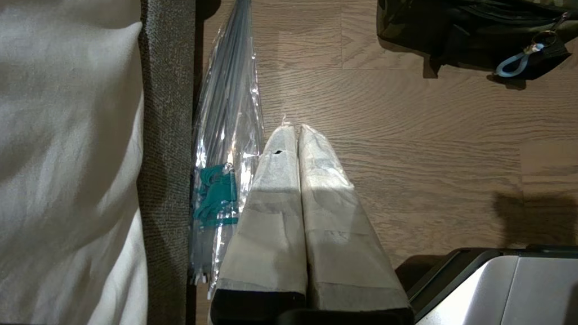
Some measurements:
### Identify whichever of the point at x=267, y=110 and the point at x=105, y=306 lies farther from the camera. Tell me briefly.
The point at x=267, y=110.

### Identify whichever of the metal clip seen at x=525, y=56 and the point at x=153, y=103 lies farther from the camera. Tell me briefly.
The metal clip seen at x=525, y=56.

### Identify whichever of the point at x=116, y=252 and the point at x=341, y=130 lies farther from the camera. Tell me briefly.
The point at x=341, y=130.

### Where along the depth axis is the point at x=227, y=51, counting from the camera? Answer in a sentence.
Its depth is about 64.5 centimetres.

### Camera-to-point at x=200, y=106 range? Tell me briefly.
61.0 centimetres from the camera.

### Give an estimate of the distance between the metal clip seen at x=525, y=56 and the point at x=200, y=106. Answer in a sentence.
It comes to 53.1 centimetres.

